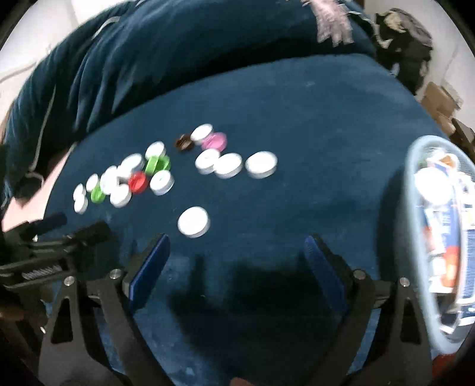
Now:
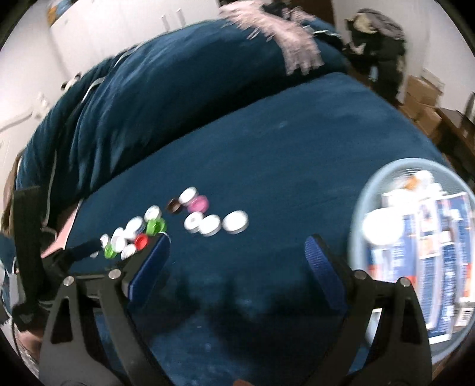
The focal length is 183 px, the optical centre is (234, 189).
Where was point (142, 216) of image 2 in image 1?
[142, 153]
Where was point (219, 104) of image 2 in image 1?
[244, 54]
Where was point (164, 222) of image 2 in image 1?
[169, 160]
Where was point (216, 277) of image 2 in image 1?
[232, 229]
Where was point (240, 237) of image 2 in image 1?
[268, 182]
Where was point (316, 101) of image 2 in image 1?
[344, 72]
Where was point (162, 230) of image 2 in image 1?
[166, 169]
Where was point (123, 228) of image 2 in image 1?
[117, 166]
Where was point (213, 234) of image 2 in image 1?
[232, 175]
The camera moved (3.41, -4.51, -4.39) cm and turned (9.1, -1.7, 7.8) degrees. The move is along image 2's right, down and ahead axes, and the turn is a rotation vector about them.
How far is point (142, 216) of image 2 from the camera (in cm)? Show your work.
In image 1: (142, 153)
Lens distortion: too large to triangulate
Depth by eye ≈ 32.1 cm
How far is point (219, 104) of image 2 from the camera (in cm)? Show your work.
In image 1: (244, 54)
Lens distortion: too large to triangulate
Depth by eye ≈ 44.7 cm
